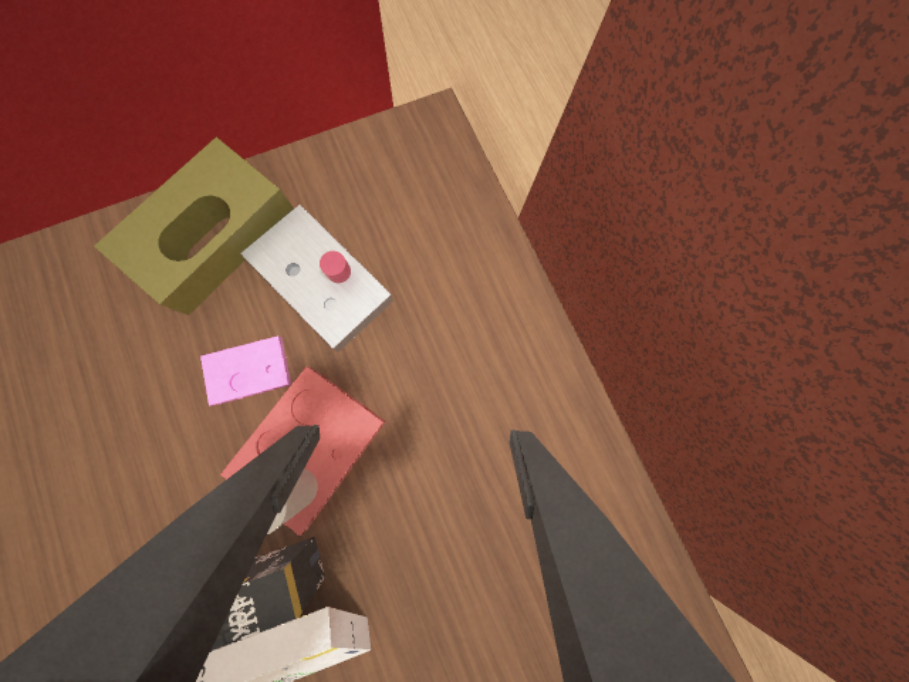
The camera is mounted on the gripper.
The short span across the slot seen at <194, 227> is 1.5 inches.
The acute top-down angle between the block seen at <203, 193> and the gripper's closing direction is 52°.
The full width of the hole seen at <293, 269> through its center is 0.5 inches.
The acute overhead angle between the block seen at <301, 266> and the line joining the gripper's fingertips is 43°.
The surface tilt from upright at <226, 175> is 90°.
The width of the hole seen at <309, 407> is 1.3 inches.
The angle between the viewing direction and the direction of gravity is 11°.
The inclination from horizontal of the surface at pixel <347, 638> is 90°.
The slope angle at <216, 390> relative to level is 0°.
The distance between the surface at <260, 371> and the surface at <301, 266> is 4.2 inches.
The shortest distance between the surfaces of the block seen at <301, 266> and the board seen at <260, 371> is 1.1 inches.
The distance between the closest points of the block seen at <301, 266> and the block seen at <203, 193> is 0.2 inches.
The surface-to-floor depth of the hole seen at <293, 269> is 0.4 inches.
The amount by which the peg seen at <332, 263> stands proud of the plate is 0.8 inches.
